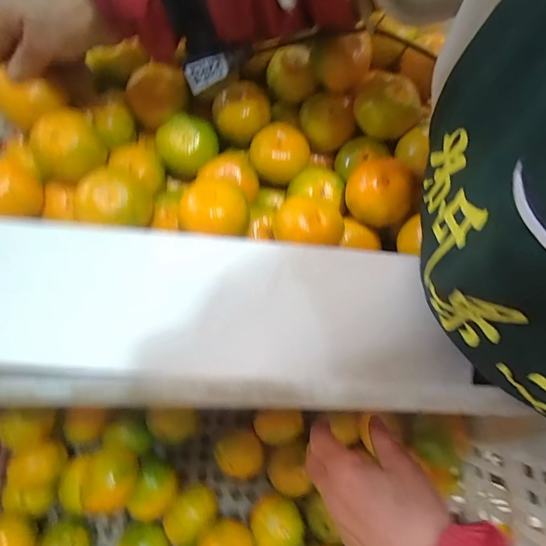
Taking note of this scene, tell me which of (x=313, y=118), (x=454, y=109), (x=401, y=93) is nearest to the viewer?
(x=454, y=109)

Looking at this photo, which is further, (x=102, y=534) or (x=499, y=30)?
(x=102, y=534)

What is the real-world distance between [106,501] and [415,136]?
517mm

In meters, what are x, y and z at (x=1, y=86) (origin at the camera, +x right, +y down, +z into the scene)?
(-0.252, -0.173, 0.345)

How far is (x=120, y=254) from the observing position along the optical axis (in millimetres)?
310

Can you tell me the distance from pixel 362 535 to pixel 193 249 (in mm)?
242

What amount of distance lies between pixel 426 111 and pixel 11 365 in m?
0.47

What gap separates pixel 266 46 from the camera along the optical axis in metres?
0.38

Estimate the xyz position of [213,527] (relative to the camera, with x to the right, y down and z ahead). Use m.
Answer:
(-0.071, 0.306, 0.445)

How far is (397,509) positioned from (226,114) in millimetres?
387

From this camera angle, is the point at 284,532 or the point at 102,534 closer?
the point at 284,532

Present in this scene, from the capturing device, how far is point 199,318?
29.3cm

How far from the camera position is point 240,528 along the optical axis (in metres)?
0.44

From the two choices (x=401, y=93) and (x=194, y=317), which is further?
(x=401, y=93)

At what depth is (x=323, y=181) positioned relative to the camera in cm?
40.1

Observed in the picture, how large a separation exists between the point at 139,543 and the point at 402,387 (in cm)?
40.2

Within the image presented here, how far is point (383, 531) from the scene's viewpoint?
0.788ft

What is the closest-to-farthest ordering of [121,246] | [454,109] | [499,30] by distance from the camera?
[499,30], [454,109], [121,246]

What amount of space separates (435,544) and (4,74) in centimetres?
49.5

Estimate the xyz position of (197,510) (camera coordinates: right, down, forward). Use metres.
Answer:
(-0.092, 0.290, 0.453)

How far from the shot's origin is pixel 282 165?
1.309 feet

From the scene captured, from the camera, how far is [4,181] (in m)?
0.33

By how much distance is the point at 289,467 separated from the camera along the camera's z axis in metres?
0.46
